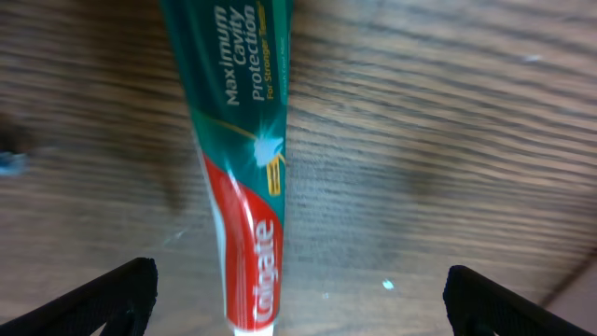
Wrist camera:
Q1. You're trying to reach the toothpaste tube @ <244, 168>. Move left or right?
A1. left

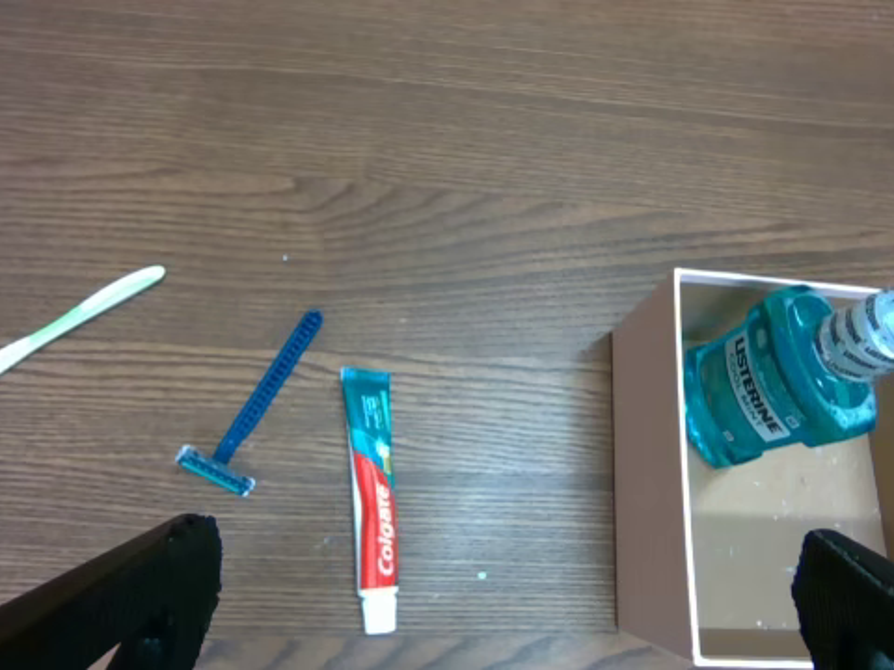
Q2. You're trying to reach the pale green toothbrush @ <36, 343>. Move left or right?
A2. left

